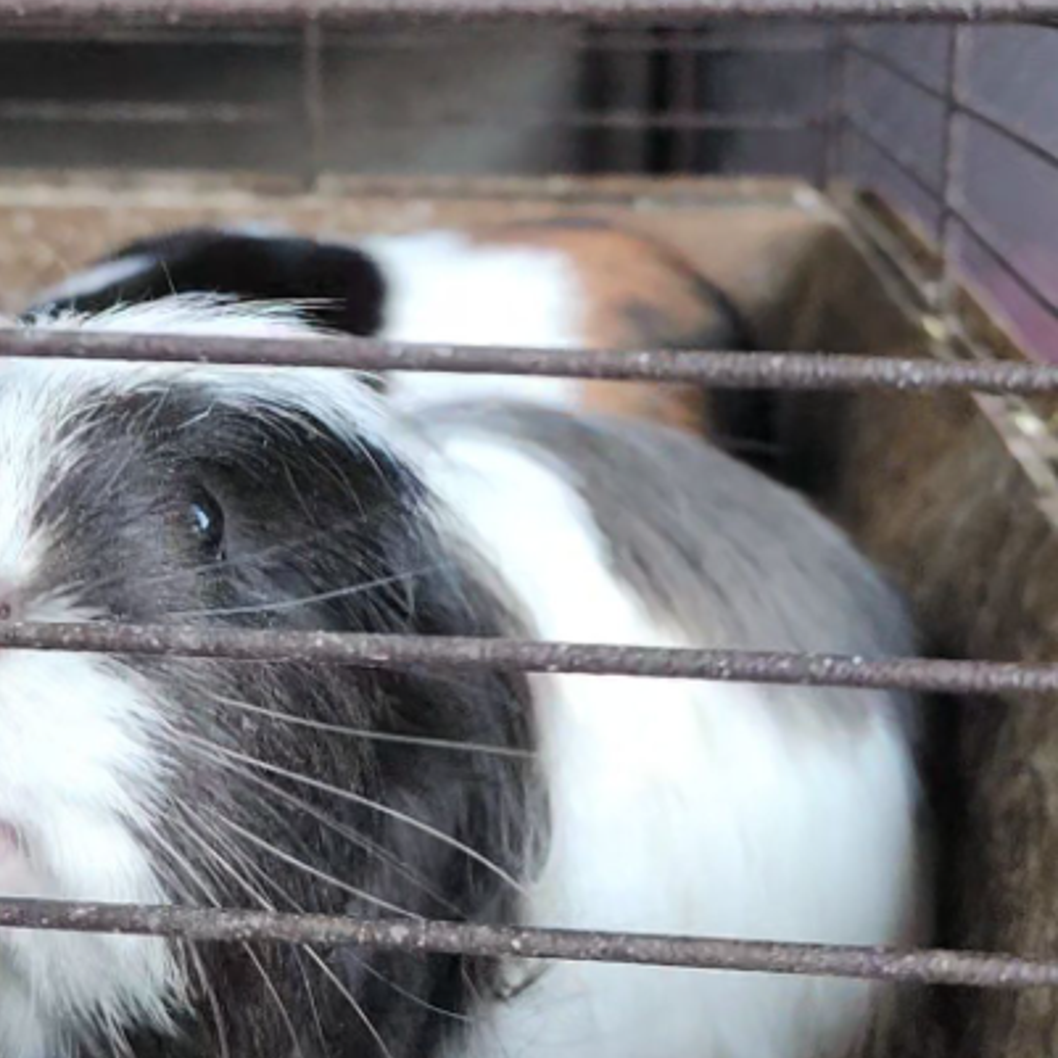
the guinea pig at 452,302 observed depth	26 inches
